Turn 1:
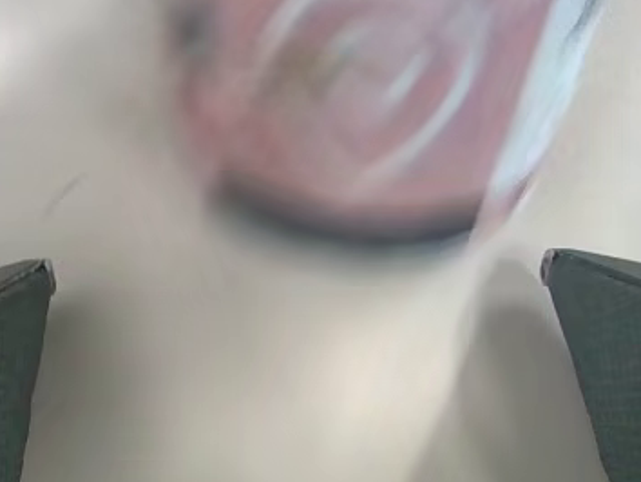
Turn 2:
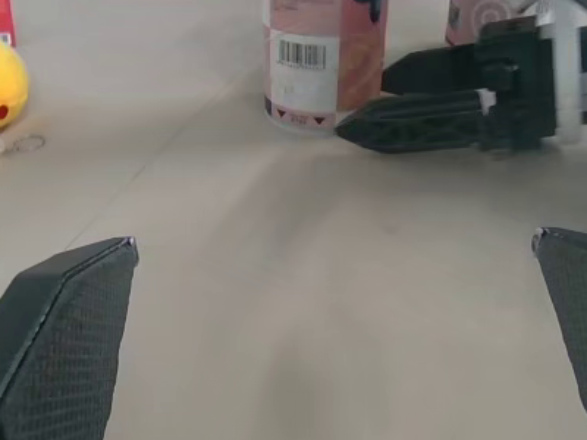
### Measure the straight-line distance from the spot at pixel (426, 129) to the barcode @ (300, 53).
~76 millimetres

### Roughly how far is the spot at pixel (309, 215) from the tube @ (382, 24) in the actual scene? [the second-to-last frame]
~34 millimetres

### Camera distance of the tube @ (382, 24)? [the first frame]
~76 millimetres

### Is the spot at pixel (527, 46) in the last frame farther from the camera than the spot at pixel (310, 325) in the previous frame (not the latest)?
yes

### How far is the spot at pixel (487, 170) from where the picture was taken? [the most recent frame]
~285 millimetres

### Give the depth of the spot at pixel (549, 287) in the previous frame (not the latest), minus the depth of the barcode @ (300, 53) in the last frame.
-199 millimetres

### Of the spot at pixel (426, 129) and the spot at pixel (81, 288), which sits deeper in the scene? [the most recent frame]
the spot at pixel (426, 129)

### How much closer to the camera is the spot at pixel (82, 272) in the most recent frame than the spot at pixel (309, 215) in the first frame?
24 millimetres

